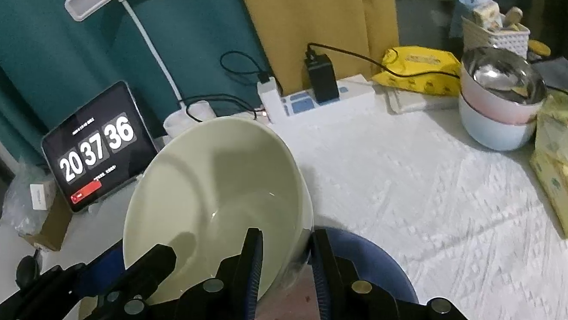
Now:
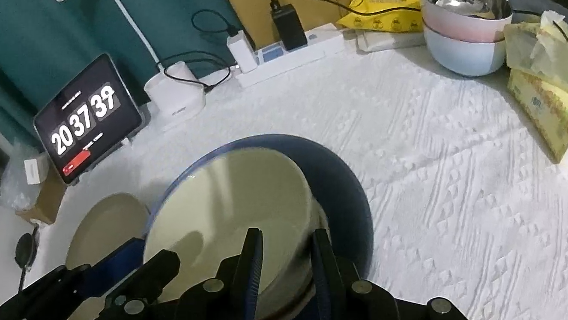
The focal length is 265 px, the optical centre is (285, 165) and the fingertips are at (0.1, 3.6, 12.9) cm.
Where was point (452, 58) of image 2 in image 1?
[483, 133]
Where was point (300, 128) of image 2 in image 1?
[334, 195]
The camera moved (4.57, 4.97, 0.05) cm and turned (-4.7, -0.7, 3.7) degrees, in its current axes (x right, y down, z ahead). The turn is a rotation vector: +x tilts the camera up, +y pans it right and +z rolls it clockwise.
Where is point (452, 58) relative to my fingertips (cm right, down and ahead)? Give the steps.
Match in image 1: (483, 133)
Lens distortion: too large to triangulate
Estimated depth: about 23.8 cm
Right of the camera: about 18.9 cm
Down from the camera: about -12.1 cm
From the fingertips = (right, down, depth) - fingertips = (18.9, -12.1, 23.8) - (0.1, 3.6, 12.9) = (18.8, -15.7, 10.9) cm
Is that point where the fingertips would close? no
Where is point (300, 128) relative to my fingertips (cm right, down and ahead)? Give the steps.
Match in image 1: (334, 195)
Lens distortion: small
Without the rotation = (334, 195) rotated by (4.7, 0.7, -3.7) degrees = (338, 170)
Shift in y = 170 - 128 = 42 px
Pixels from centre = 170 - 165 = 5 px
Depth = (focal length * move down - pixels from centre * move ahead) / shift = (265 * 4.97 - 5 * 0.05) / 42 = (1317.05 - 0.25) / 42 = 1316.8 / 42 = 31.4 cm
Right of the camera = (x - centre x) * depth / focal length = (300 - 285) * 31.4 / 265 = 1.8 cm
Down from the camera = (y - centre y) * depth / focal length = (128 - 165) * 31.4 / 265 = -4.4 cm
From the fingertips = (right, down, depth) - fingertips = (1.8, -4.4, 31.4) - (0.1, 3.6, 12.9) = (1.7, -8.0, 18.5) cm
Is that point where the fingertips would close? no
